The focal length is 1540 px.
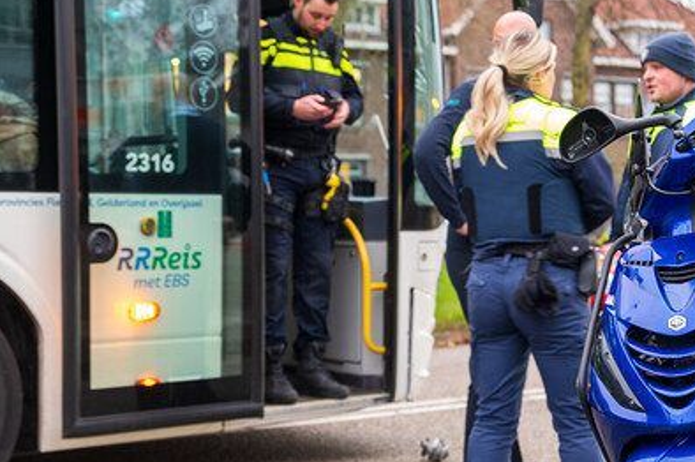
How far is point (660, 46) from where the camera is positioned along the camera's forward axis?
536cm

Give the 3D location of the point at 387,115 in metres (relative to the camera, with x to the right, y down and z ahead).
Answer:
(0.21, -0.61, 8.23)

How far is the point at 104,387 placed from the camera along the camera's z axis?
6772 millimetres

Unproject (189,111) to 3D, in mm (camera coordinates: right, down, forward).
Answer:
(-713, -538, 7096)

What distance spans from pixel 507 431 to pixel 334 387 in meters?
2.42

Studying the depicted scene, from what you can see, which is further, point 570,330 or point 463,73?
point 463,73

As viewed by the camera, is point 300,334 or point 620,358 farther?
point 300,334

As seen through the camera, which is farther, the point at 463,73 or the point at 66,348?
the point at 463,73

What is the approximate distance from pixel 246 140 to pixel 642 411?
3.70m

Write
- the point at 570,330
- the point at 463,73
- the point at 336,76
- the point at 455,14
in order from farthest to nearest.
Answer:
the point at 463,73 > the point at 455,14 > the point at 336,76 > the point at 570,330

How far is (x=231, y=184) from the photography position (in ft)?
23.5

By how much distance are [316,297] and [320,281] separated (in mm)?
84

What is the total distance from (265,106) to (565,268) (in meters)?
2.65

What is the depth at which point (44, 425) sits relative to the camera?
665cm

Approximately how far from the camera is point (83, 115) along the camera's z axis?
6697 millimetres

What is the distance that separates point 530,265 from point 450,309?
1005cm

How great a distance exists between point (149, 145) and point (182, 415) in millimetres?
1219

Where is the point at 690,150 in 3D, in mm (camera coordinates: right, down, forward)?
(909, -214, 4057)

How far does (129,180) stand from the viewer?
6.84m

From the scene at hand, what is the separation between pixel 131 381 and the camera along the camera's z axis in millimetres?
6864

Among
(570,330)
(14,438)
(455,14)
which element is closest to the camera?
(570,330)

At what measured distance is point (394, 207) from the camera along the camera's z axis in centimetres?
803

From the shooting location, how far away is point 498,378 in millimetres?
5519
